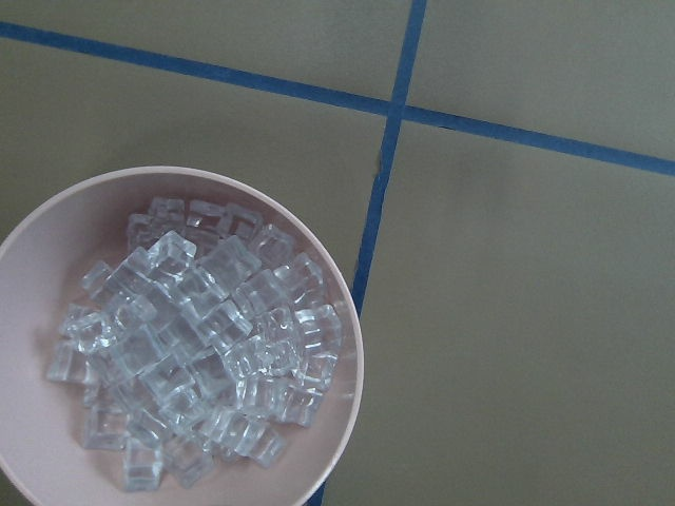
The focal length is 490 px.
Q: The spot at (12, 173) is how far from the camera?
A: 33 cm
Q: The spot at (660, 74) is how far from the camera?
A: 33 cm
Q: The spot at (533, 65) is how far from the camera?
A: 33 cm
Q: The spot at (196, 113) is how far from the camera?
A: 33 cm
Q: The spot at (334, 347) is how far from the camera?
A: 29 cm
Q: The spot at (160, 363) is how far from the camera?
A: 29 cm
